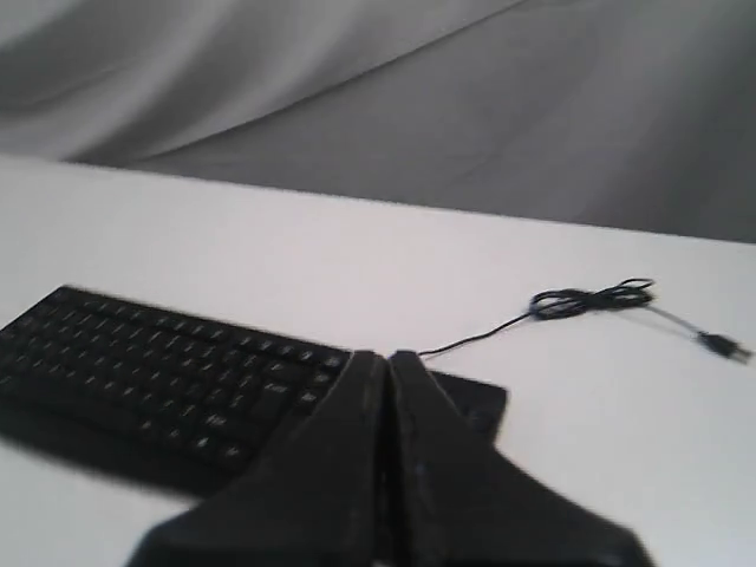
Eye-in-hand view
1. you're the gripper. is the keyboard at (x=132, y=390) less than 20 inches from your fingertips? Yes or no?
yes
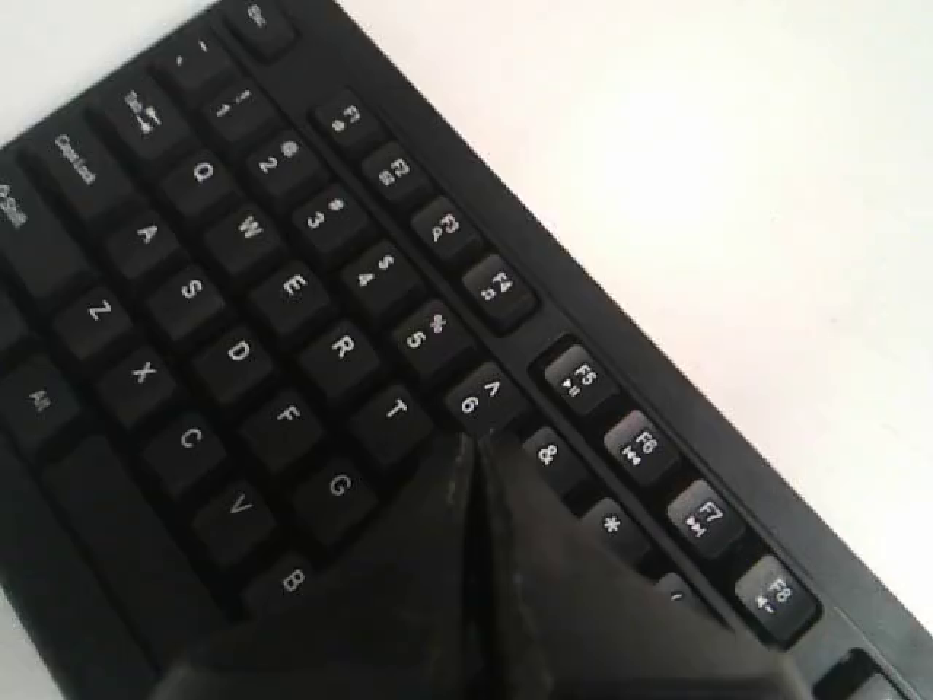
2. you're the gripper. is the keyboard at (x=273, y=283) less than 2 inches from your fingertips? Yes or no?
no
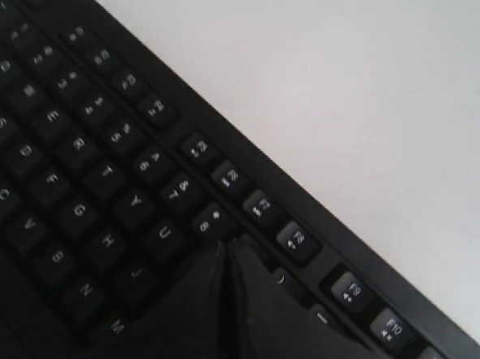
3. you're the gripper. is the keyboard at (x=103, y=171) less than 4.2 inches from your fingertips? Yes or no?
yes
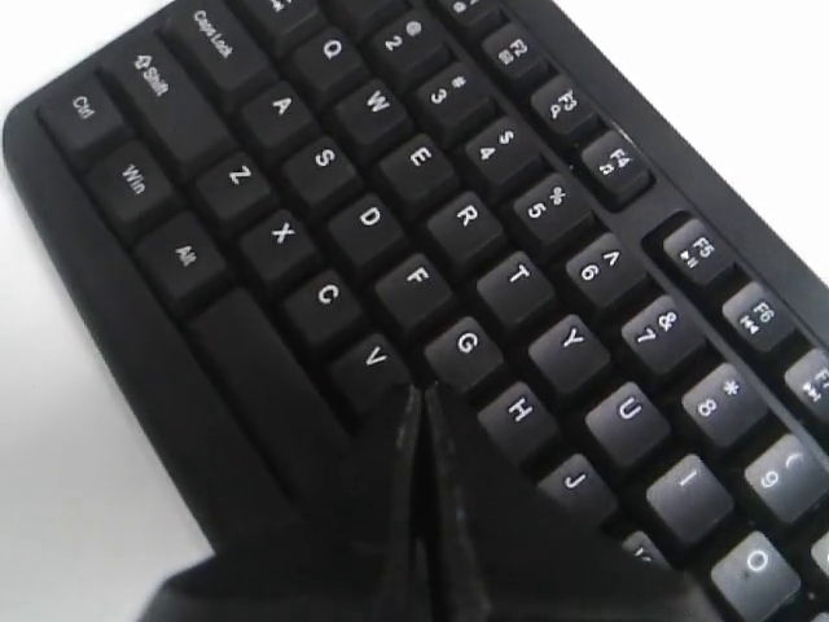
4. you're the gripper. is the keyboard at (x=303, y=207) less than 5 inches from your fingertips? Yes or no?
yes
